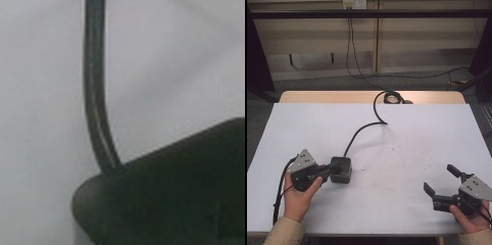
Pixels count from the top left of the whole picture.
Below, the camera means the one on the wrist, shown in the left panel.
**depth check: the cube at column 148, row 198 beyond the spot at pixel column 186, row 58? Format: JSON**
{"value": false}

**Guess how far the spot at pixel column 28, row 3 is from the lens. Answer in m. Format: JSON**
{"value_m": 0.310}

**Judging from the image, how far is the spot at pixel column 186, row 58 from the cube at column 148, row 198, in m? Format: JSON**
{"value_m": 0.161}

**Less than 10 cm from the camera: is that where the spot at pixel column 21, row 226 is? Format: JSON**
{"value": false}

